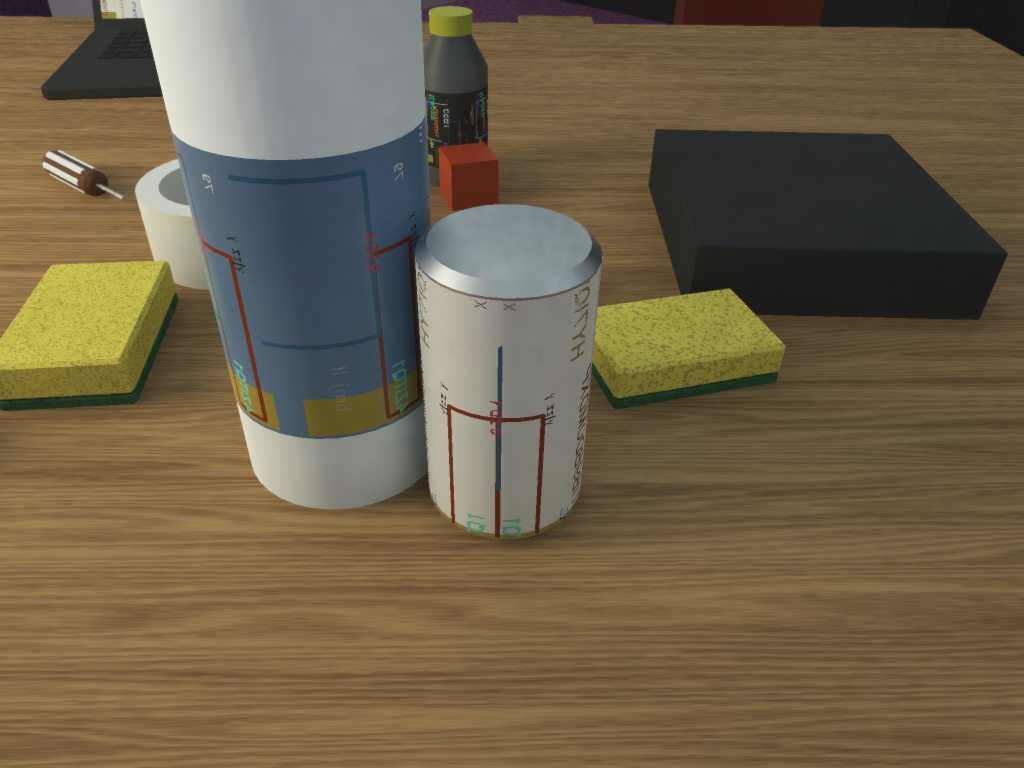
Query: Next: the screwdriver located at (77, 174) or the sponge located at (87, 336), which is closer to the camera? Format: JSON
Result: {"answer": "sponge"}
Query: depth from camera for the box located at (818, 226)
I need it in m. Roughly is fine. Format: JSON
Result: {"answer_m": 0.47}
Query: Now find how far the point at (596, 334) is from the sponge located at (87, 336). I need it in m. Roughly is fine. Format: JSON
Result: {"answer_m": 0.25}
Query: The point at (182, 151) — depth, in m? Roughly is fine. Format: JSON
Result: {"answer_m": 0.27}
Query: Estimate the distance between the camera and the point at (361, 44). I need it in m. Roughly is fine. Format: JSON
Result: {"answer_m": 0.24}
Query: From this vantage point, how far off is the point at (880, 307), in m? Roughly is fine. Format: JSON
Result: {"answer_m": 0.47}
Query: depth of the point at (596, 334)
I need it in m. Roughly is fine. Format: JSON
Result: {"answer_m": 0.41}
